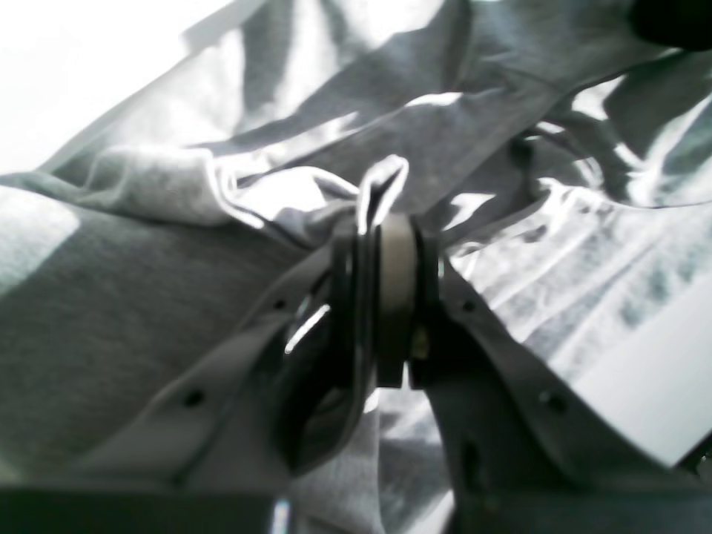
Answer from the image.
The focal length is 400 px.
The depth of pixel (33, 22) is 0.192m.
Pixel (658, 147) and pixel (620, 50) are 0.049m apart.
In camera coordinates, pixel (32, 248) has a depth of 0.164m.
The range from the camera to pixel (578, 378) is 0.192m.
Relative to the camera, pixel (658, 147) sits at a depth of 0.182m.
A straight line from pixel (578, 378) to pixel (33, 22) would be 0.308m long.
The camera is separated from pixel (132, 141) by 0.189m.
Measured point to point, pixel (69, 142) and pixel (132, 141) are 0.032m apart.
